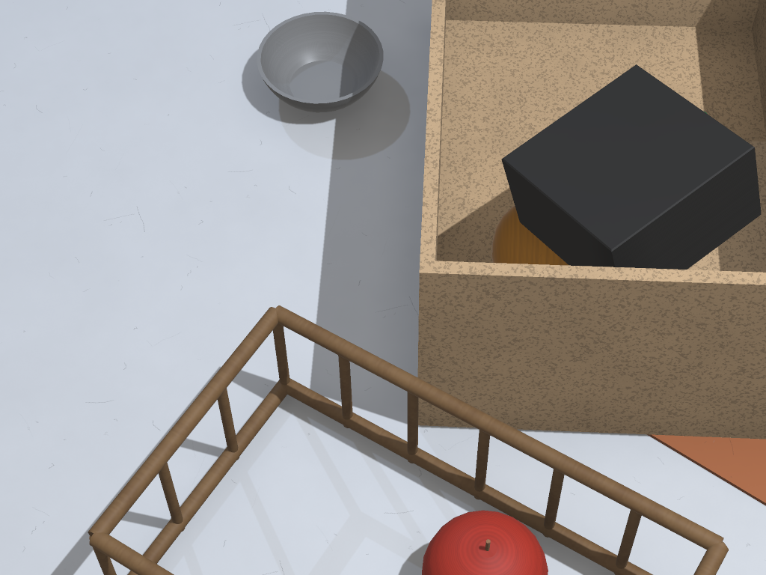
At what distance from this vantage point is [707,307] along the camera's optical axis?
32.08 inches

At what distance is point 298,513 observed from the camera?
909mm

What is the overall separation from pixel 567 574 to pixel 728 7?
490 millimetres

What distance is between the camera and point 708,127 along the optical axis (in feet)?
2.850

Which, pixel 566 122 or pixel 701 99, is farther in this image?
pixel 701 99

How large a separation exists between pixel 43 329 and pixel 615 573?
419 mm

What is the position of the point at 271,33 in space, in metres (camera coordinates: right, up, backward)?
(-0.085, 0.195, -1.107)

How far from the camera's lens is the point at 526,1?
3.712 feet

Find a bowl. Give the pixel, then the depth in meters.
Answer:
[320, 61], 1.131 meters

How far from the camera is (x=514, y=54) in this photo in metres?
1.130

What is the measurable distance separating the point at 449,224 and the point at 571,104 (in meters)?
0.150

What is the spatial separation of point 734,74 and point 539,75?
0.151 metres

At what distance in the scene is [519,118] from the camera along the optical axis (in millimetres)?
1091

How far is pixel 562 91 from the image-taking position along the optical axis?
1106mm

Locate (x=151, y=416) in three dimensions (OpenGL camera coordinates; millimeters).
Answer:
(-153, -85, -951)

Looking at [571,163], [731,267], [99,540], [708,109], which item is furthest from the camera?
[708,109]

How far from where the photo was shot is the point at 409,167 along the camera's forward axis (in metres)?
1.072

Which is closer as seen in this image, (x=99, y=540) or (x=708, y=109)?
(x=99, y=540)
